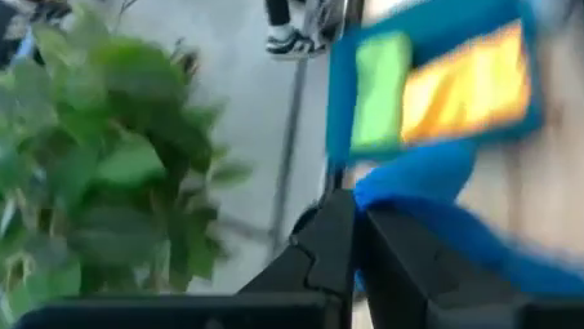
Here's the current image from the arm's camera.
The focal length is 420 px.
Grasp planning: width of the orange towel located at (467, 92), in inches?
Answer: around 5.5 in
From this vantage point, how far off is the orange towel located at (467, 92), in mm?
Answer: around 455 mm
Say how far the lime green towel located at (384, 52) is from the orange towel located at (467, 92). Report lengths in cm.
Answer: around 13.4 cm
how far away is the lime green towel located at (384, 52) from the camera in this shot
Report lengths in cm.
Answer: around 54.6 cm
